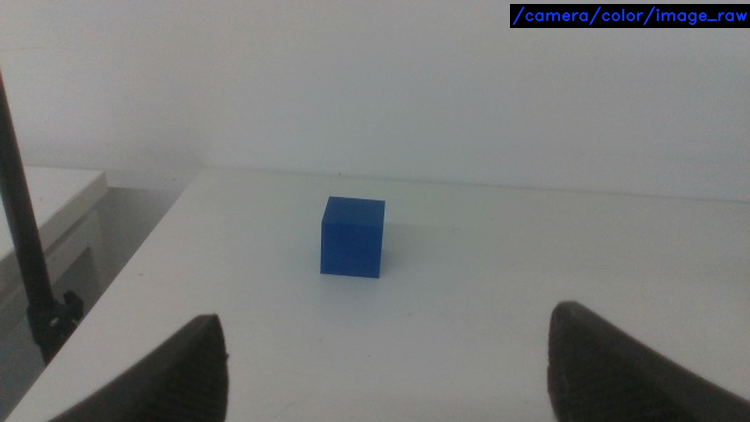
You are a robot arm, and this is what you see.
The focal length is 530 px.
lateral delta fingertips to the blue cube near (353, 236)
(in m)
Left: 0.021 m
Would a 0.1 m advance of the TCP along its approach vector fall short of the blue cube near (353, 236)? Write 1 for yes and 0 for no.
1
